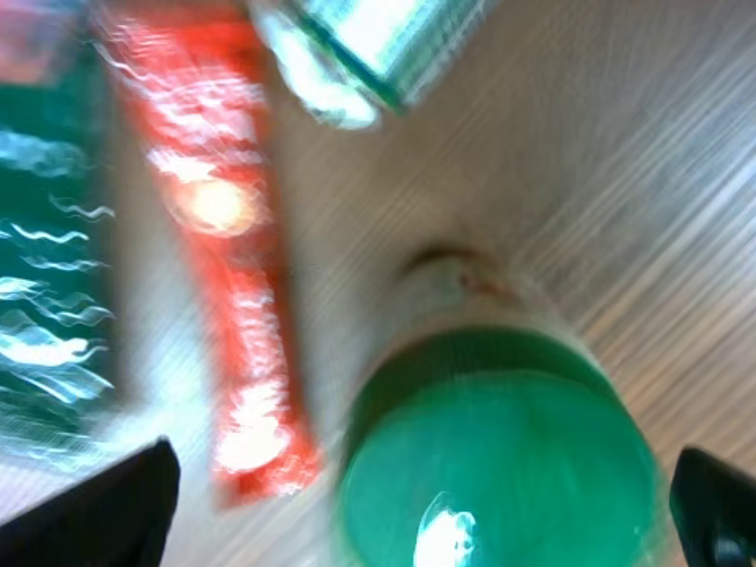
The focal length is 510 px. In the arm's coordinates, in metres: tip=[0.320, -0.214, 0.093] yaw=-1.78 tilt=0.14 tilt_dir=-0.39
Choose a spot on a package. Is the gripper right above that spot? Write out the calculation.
Package: at (16, 214)
Spot straight below the gripper: (423, 470)
Offset right in the picture: about -0.135 m
Offset up in the picture: about 0.032 m
Picture right, in the arm's axes = (cos(yaw), sin(yaw)) = (cos(-1.78), sin(-1.78)) = (-0.208, -0.978)
Picture up, in the arm's axes = (-sin(yaw), cos(yaw)) = (0.978, -0.208)
Move = offset right * picture right + offset up * picture up = -0.135 * (-0.208, -0.978) + 0.032 * (0.978, -0.208) = (0.059, 0.125) m
New position = tip + move = (0.320, -0.214) + (0.059, 0.125) = (0.379, -0.089) m
Distance to move = sqrt(0.059^2 + 0.125^2) = 0.138 m
Lined up (within 0.02 m)? 0.138 >= 0.02, so no
